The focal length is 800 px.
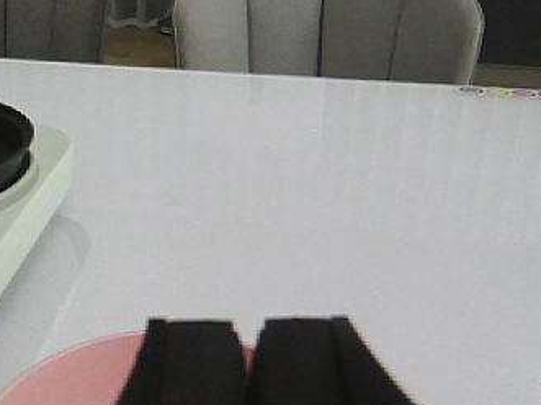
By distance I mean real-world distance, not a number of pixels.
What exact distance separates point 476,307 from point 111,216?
0.258 meters

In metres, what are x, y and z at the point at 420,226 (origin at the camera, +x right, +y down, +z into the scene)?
(0.109, 0.017, 0.593)

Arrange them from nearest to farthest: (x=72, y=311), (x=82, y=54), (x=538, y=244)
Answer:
(x=72, y=311)
(x=538, y=244)
(x=82, y=54)

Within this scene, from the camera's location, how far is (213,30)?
1254 mm

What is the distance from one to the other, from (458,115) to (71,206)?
42.2 cm

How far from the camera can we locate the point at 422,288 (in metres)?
0.515

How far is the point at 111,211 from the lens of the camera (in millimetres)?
586

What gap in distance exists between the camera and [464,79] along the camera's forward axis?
3.989ft

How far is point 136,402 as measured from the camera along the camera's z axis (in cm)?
9.1

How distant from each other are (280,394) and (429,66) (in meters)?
1.204

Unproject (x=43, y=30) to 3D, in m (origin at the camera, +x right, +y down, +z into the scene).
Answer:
(-0.454, -0.344, 1.578)

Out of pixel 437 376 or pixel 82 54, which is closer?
pixel 437 376

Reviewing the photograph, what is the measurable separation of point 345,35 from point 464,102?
49.5 cm

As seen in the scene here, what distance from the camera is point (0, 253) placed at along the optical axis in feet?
1.370

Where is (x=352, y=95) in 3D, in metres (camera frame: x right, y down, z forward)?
(0.088, -0.115, 0.862)

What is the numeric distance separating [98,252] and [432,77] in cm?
83.4

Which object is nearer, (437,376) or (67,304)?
(437,376)

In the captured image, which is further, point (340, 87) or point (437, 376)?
point (340, 87)

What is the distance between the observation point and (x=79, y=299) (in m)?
0.480

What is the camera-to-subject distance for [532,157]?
2.389ft

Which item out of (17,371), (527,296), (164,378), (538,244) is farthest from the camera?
(538,244)

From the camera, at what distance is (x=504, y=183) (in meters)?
0.671

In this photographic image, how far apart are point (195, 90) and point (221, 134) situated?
5.23 inches
